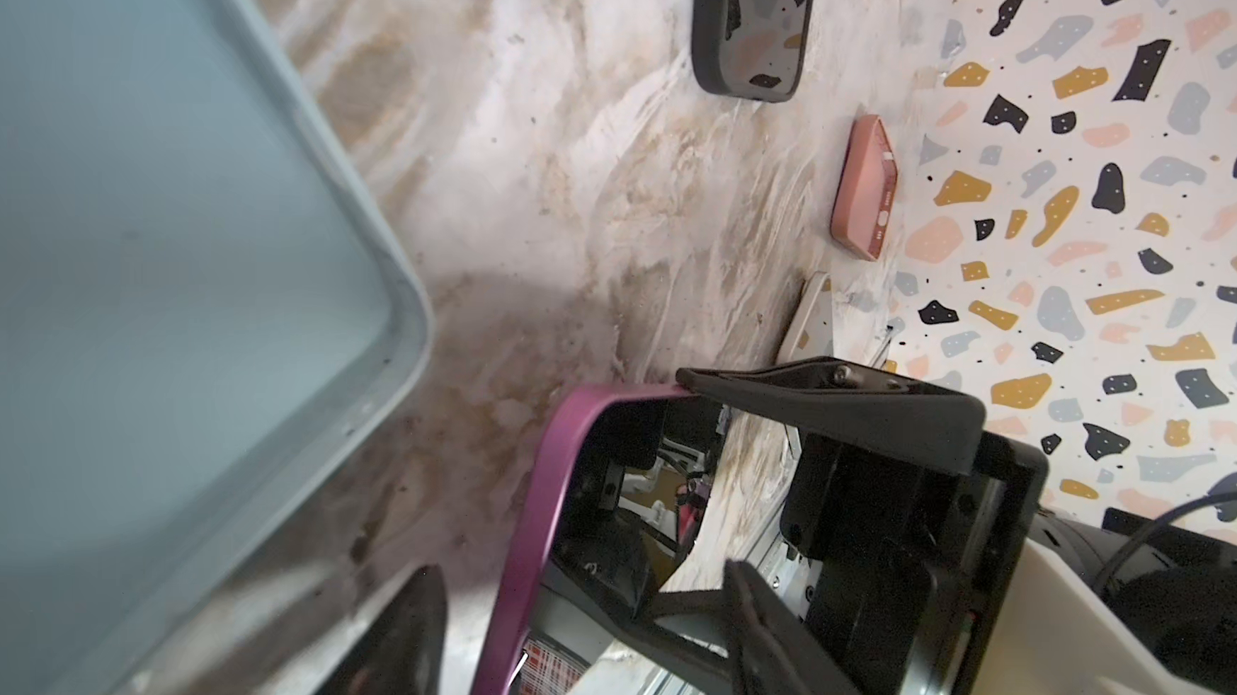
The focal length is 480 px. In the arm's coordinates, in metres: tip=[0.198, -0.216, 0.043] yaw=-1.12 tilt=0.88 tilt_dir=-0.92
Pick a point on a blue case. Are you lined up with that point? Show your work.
Blue case: pixel (101, 208)
Going straight down, the gripper lands at: (468, 517)
Offset right in the image ≈ -0.047 m
Offset up in the image ≈ 0.072 m
Image right, in the arm's axes = (cos(yaw), sin(yaw)) = (cos(-1.12), sin(-1.12)) = (0.436, -0.900)
Image up, in the arm's axes = (-sin(yaw), cos(yaw)) = (0.900, 0.436)
Move = offset right · image right + offset up · image up = -0.047 · (0.436, -0.900) + 0.072 · (0.900, 0.436) = (0.044, 0.074) m
Target = tip + move = (0.198, -0.216) + (0.044, 0.074) = (0.242, -0.142) m
Length of the move = √(0.044² + 0.074²) = 0.086 m
Lined up (within 0.02 m)? 0.086 ≥ 0.02, so no
